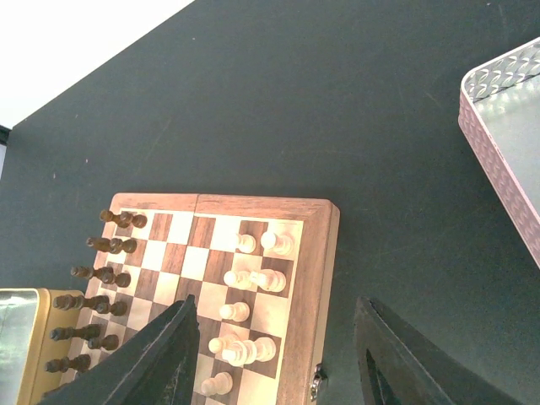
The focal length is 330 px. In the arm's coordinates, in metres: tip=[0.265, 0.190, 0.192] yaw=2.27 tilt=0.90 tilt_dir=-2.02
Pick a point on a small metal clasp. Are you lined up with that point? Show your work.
Small metal clasp: at (319, 383)
Spot straight below the gripper: (386, 321)
Gap right in the image ~ -0.051 m
Gap up in the image ~ -0.043 m
Image right, in the arm's axes = (cos(yaw), sin(yaw)) = (cos(2.27), sin(2.27)) = (-0.644, 0.765)
Image up, in the arm's axes = (-sin(yaw), cos(yaw)) = (-0.765, -0.644)
Move = gap right * image right + gap up * image up = -0.051 * (-0.644, 0.765) + (-0.043) * (-0.765, -0.644) = (0.066, -0.011) m
New position = tip + move = (0.265, 0.190) + (0.066, -0.011) = (0.331, 0.179) m
Distance to move = sqrt(0.066**2 + (-0.011)**2) = 0.067 m
Lined up (within 0.02 m)? 0.067 >= 0.02, so no
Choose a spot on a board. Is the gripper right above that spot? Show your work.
Board: at (186, 251)
Spot straight below the gripper: (386, 321)
Gap right in the image ~ -0.180 m
Gap up in the image ~ 0.066 m
Image right, in the arm's axes = (cos(yaw), sin(yaw)) = (cos(2.27), sin(2.27)) = (-0.644, 0.765)
Image up, in the arm's axes = (-sin(yaw), cos(yaw)) = (-0.765, -0.644)
Move = gap right * image right + gap up * image up = -0.180 * (-0.644, 0.765) + 0.066 * (-0.765, -0.644) = (0.065, -0.180) m
New position = tip + move = (0.265, 0.190) + (0.065, -0.180) = (0.330, 0.010) m
Distance to move = sqrt(0.065**2 + (-0.180)**2) = 0.191 m
Lined up (within 0.02 m)? 0.191 >= 0.02, so no
